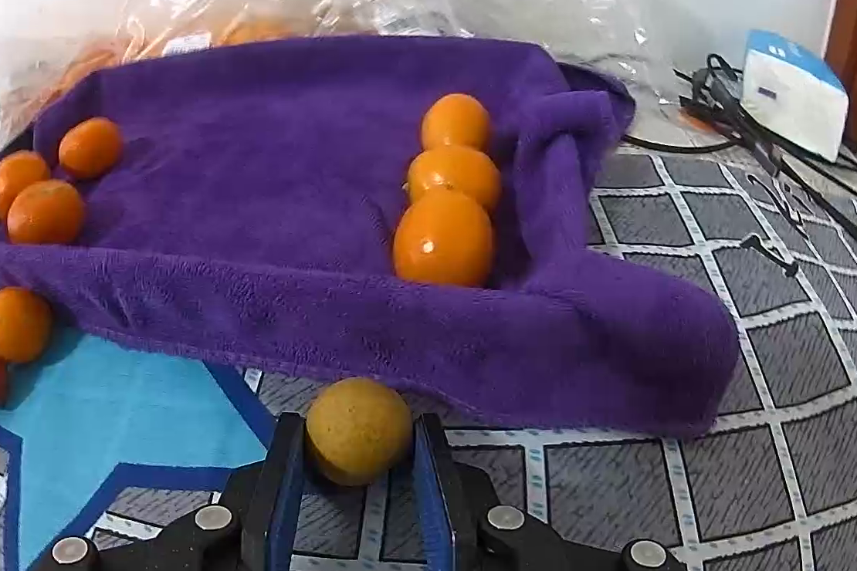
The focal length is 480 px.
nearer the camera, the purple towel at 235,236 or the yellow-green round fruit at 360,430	the yellow-green round fruit
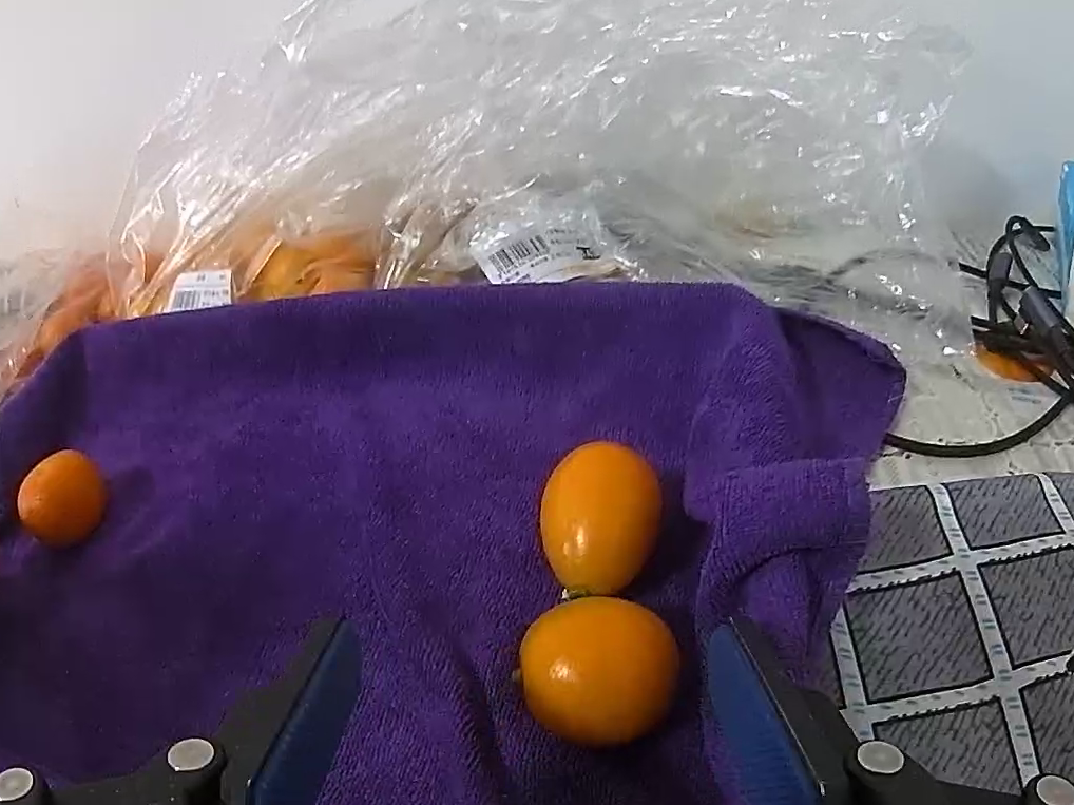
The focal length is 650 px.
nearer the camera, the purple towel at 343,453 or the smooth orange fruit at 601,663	the smooth orange fruit
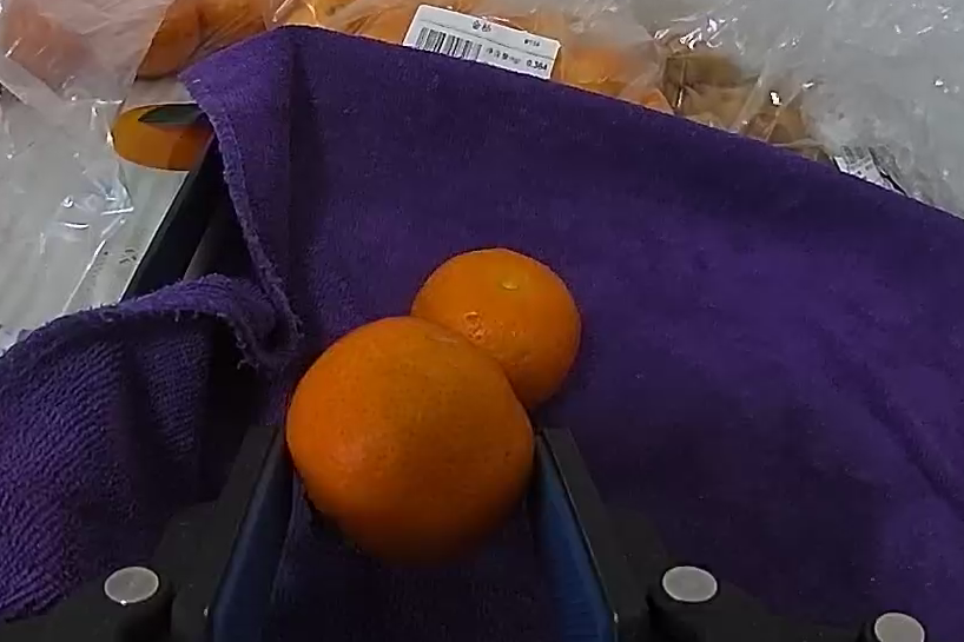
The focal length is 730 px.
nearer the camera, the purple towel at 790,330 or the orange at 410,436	the orange
